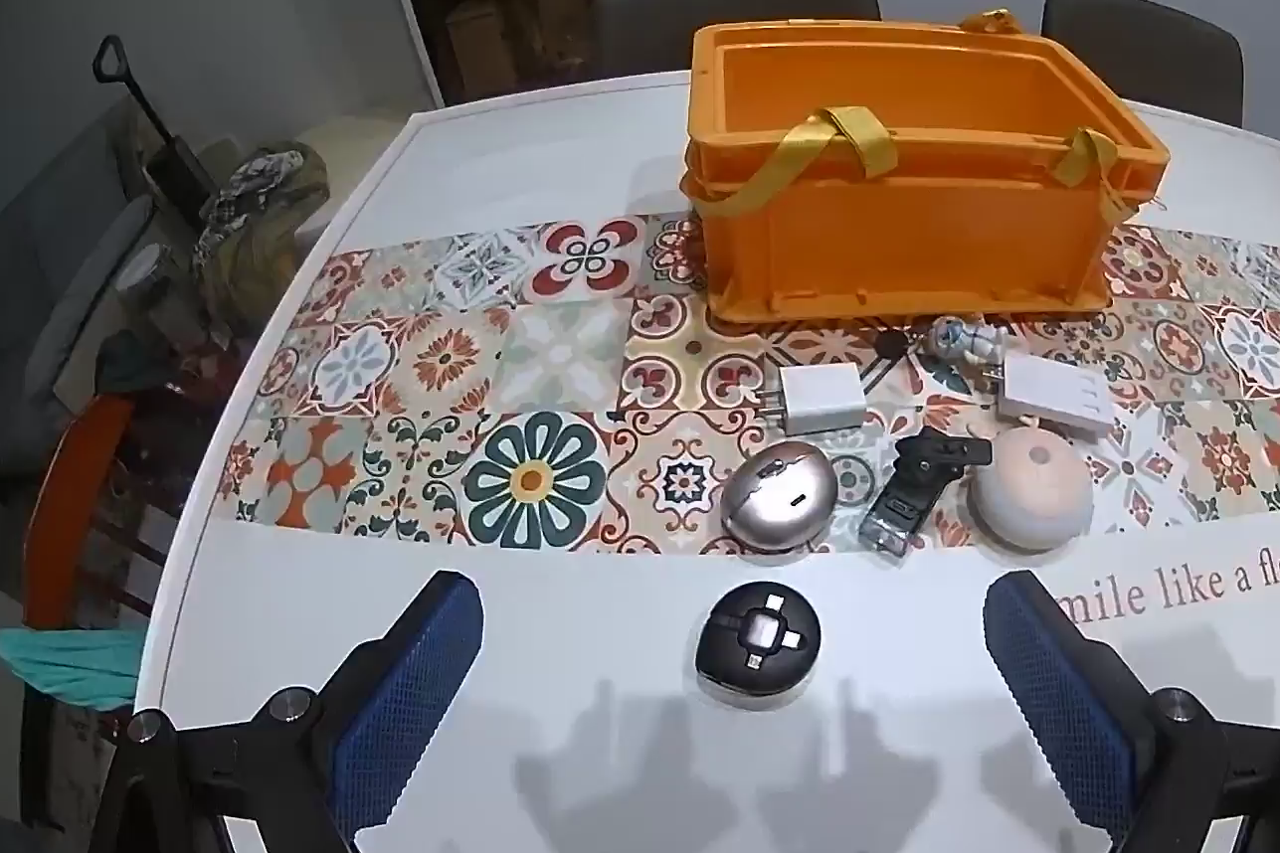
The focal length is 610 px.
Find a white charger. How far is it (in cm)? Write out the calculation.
Position in the image: (820, 398)
Opposite edges: (759, 403), (864, 393)
Apparent size = √((864 − 759)² + (403 − 393)²) = 105 px
Physical size ≈ 6.5 cm
Distance = focal length × physical size ÷ apparent size = 610 × 6.5 ÷ 105 = 37.8 cm
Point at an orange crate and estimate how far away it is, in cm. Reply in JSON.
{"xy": [975, 223], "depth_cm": 34.1}
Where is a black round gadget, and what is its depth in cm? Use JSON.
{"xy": [759, 636], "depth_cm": 26.5}
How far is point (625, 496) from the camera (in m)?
0.342
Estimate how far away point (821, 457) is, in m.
0.321
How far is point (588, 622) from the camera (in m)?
0.300
